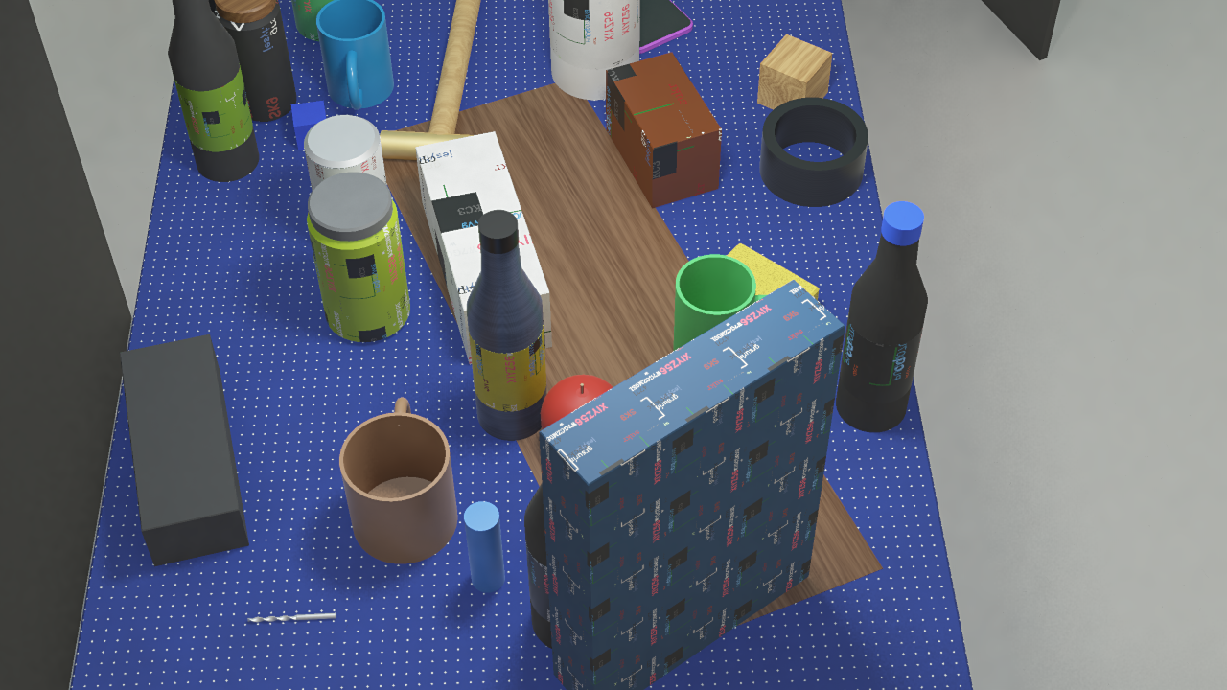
what is distance between the box at pixel (x=662, y=129) and the block at pixel (x=793, y=73)
Give it in meters.
Answer:
About 0.17 metres
Work out how far the jar at pixel (x=358, y=256) is from the camera's viewpoint. Give it in meters.
Answer:
About 1.48 metres
If I'm looking through this camera, how far away is the mug at pixel (x=356, y=53), in meters?
Answer:
About 1.70 metres
Based on this photo, what's the distance between the mug at pixel (x=356, y=53) and the jar at pixel (x=358, y=256), in meters?
Answer:
About 0.31 metres
How far is the block at pixel (x=793, y=73) from where the picture was taken, in meters?
Answer:
About 1.71 metres
the box at pixel (x=662, y=129) further than 0.95 metres from cam
(Y/N)
Answer:
Y
Guess how far point (x=106, y=335) is from the lens. Give it in meters.
Answer:
About 2.33 metres
